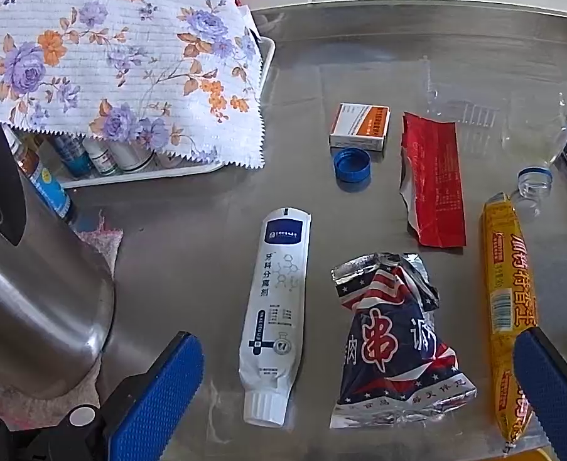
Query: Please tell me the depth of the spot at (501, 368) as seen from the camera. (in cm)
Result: 19.4 centimeters
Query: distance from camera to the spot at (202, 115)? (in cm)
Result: 33.0 centimeters
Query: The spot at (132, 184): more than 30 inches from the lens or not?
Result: No
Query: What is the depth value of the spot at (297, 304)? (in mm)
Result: 258 millimeters
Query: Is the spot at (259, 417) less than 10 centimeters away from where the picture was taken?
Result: No
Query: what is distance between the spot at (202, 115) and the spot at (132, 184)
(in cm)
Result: 10.9 centimeters
